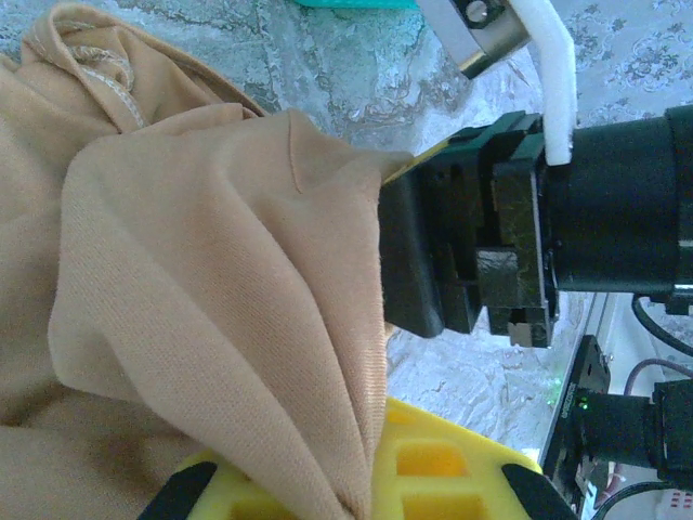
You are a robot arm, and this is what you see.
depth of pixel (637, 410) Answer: 376 millimeters
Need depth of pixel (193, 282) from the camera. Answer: 73 millimeters
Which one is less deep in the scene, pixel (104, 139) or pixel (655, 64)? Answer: pixel (104, 139)
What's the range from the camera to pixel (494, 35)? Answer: 120 millimeters
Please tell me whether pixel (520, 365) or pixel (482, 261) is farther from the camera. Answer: pixel (520, 365)
